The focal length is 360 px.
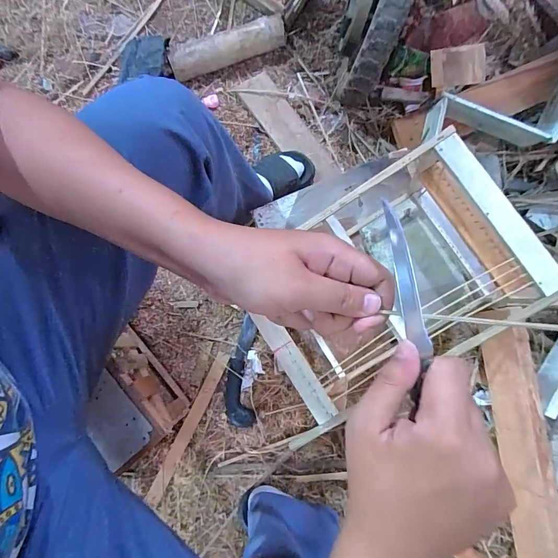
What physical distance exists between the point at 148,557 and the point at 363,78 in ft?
3.031

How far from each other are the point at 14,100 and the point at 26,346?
0.247 meters

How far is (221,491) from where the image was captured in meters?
0.746

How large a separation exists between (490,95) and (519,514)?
938 millimetres

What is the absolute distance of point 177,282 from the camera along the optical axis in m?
0.855

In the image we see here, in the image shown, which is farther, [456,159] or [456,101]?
[456,101]

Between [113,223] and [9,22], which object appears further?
[9,22]

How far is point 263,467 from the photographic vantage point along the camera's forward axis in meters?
0.755

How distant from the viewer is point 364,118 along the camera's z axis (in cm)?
97.7

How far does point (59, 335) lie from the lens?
1.375 feet

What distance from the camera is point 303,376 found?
1.414 feet

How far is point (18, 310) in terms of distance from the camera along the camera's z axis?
391mm

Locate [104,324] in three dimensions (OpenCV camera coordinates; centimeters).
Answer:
(-21.7, 5.6, 45.2)

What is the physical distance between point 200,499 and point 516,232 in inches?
28.87

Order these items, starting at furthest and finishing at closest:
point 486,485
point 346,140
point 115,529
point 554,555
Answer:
point 346,140 → point 554,555 → point 115,529 → point 486,485

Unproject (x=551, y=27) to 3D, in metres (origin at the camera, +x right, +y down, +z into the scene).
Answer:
(0.708, -0.652, 0.945)

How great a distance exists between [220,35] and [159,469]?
1.037 m

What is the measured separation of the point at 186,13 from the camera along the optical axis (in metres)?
1.039

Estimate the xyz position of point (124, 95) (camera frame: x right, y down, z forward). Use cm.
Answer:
(-15.5, -18.5, 36.6)

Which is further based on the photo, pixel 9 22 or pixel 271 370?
pixel 9 22

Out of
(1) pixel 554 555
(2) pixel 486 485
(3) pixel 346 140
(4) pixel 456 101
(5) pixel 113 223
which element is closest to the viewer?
(2) pixel 486 485

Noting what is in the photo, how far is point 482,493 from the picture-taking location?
0.201 meters

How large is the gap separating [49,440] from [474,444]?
41.0 cm
